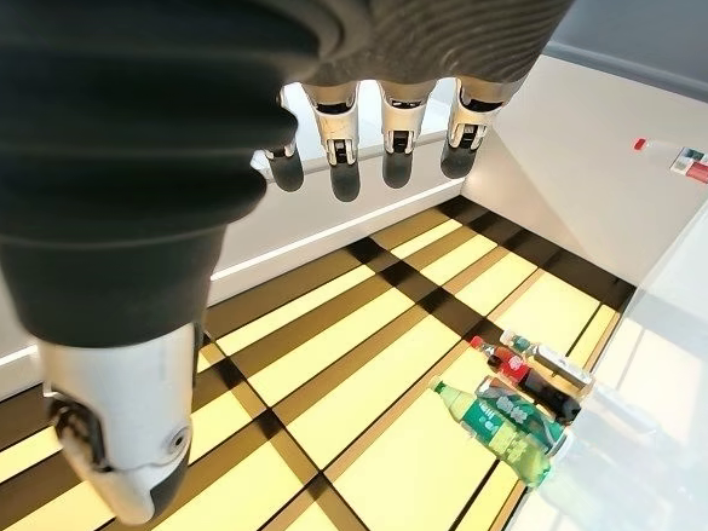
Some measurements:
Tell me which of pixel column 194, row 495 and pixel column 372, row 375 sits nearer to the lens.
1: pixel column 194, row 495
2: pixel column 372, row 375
1: pixel column 194, row 495
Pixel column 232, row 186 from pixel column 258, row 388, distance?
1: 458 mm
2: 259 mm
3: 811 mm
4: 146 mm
3: 811 mm
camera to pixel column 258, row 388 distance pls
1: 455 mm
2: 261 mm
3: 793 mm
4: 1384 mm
3: 793 mm
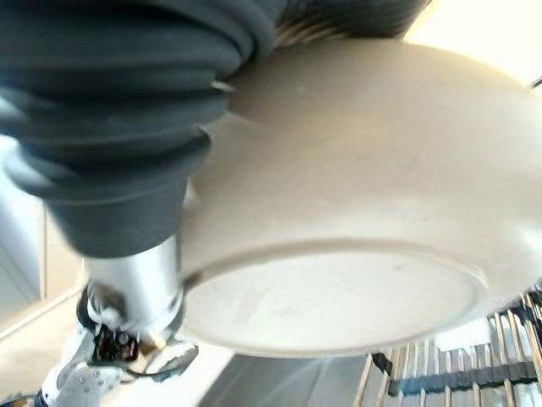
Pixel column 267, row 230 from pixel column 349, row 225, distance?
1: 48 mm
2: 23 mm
2: 23 mm
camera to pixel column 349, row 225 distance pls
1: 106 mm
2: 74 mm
2: 74 mm
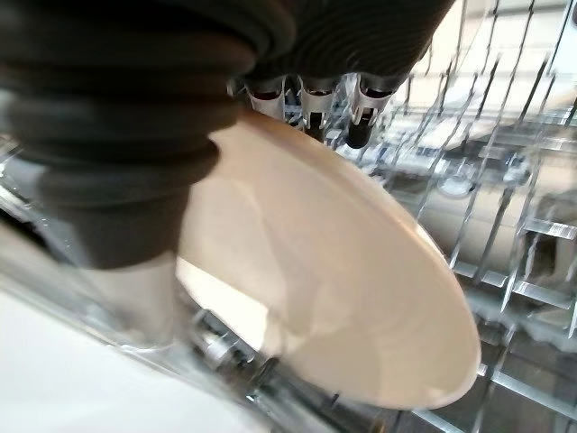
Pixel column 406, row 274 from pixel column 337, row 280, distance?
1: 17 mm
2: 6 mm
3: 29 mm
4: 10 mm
3: 29 mm
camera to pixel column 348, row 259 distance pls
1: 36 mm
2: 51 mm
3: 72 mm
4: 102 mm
4: 102 mm
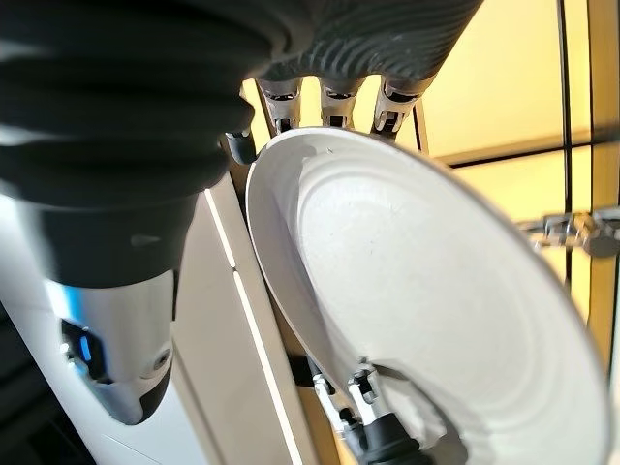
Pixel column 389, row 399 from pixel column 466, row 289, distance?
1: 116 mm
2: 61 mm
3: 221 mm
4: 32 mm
1: 116 mm
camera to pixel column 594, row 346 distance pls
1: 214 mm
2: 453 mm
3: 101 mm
3: 101 mm
